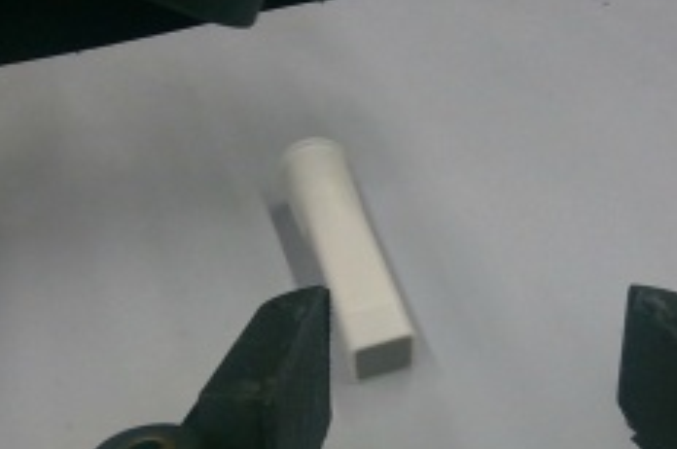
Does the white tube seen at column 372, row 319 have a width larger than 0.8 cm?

yes

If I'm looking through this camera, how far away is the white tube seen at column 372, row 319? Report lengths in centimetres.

about 18.4 cm

